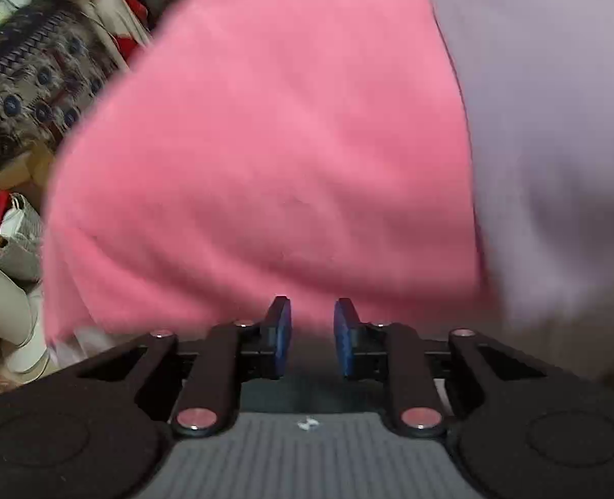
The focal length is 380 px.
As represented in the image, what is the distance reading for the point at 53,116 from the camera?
3.432 feet

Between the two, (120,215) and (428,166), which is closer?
(428,166)

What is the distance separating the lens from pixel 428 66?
223mm

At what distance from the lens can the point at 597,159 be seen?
158 millimetres

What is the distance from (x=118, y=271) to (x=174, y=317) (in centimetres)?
5.0

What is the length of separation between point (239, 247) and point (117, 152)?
0.127 metres

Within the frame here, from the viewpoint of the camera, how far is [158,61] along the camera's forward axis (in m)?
0.323

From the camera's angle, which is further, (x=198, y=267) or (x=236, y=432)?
(x=198, y=267)

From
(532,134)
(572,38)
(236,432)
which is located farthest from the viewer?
(572,38)

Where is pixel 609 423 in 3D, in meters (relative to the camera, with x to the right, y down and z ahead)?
(0.055, 0.034, 0.048)

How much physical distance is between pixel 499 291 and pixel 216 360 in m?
0.142

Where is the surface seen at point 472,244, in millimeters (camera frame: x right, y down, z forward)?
(80, -1, 175)

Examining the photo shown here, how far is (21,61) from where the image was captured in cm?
87.7

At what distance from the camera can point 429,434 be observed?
5.9 cm

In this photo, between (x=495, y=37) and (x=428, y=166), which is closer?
(x=428, y=166)

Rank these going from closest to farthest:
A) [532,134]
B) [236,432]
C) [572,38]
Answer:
[236,432] < [532,134] < [572,38]

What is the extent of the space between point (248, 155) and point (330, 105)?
0.061 metres

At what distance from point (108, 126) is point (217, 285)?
0.175 metres

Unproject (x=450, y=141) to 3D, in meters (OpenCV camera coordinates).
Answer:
(0.077, -0.056, 0.188)

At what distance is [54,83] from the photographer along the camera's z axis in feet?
3.382

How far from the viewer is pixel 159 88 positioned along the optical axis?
28.4cm

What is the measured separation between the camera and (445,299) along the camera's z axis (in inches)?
7.19

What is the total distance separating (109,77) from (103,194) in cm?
142.6
